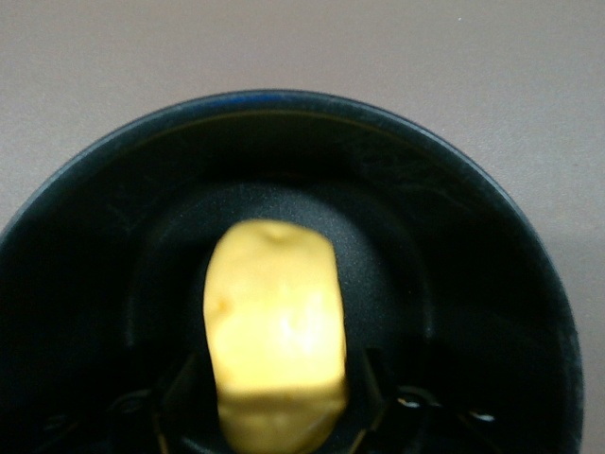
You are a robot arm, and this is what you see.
the potato seen at (273,323) distance from viewpoint: 5.2 in
point (48,430) camera range: 3.9 in
point (353,232) depth estimate: 7.1 in
point (509,388) depth: 4.9 in
measured distance point (591,157) to the potato seen at (273,323): 7.2 in
farthest of point (88,362) and point (531,330): Point (88,362)
straight-line distance point (48,430) to point (509,388): 5.6 in
